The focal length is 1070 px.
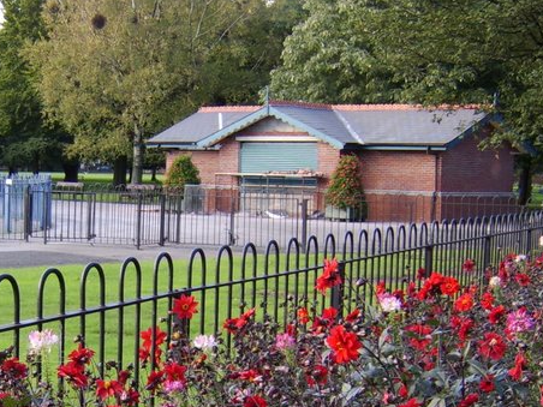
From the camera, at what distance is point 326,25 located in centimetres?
4290

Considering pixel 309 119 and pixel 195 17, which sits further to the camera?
pixel 195 17

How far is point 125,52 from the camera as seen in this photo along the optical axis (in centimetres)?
4616

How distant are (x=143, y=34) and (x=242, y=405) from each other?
43.7 meters

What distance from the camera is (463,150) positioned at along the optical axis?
3662 centimetres

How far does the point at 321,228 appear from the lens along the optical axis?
1199 inches

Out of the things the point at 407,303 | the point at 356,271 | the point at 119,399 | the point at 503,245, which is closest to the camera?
the point at 119,399

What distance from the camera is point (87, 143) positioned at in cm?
4823

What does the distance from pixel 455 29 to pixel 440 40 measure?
488mm

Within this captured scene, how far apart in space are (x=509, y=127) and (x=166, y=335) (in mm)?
25390

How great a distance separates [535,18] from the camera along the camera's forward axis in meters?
17.9

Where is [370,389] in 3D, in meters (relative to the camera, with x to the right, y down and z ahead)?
(0.34, 0.64, 3.73)

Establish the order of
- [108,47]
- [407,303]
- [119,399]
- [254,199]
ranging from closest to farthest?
[119,399] < [407,303] < [254,199] < [108,47]

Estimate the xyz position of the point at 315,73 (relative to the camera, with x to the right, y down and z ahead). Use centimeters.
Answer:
(168, -512, 4347)

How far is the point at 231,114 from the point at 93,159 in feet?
48.2

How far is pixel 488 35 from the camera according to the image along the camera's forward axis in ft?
58.7

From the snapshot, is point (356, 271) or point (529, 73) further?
point (529, 73)

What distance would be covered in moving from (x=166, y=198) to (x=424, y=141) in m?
12.6

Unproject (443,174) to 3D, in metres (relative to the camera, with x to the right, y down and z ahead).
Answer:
(5.50, -0.90, 35.79)

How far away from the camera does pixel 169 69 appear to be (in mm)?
47021

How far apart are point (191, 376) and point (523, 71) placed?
19.1 m

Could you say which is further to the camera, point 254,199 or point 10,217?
point 254,199

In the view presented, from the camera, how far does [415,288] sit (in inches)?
236
